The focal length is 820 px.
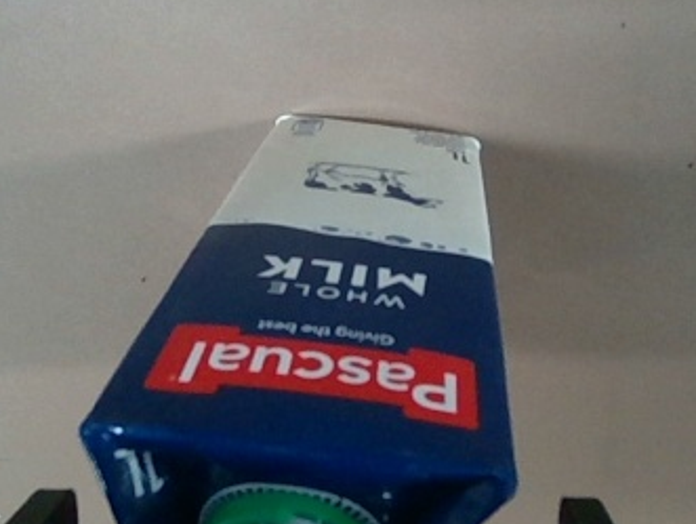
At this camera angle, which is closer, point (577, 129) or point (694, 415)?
point (577, 129)

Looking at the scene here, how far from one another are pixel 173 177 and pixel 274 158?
3.27 inches

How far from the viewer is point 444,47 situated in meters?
0.285

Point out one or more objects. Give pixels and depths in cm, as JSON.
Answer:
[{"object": "milk", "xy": [331, 352], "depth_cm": 14.8}]

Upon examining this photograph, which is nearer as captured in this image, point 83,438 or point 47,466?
point 83,438

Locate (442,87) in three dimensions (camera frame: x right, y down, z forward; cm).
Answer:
(3.4, -6.3, 29.1)

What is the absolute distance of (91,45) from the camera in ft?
0.973

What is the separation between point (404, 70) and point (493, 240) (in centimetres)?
7.4

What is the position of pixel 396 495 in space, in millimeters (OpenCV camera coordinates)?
(8, 36, 126)

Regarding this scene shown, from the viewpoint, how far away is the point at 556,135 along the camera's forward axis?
29.4 centimetres

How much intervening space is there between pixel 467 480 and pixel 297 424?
1.09 inches

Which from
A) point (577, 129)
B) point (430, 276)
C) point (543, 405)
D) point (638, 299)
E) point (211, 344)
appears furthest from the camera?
point (543, 405)

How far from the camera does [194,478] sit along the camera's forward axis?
0.128 meters

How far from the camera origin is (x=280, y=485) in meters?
0.127

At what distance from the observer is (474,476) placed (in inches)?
4.89

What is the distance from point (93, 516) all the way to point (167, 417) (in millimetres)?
293

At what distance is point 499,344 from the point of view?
6.24 inches

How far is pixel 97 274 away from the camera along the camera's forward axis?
336 mm
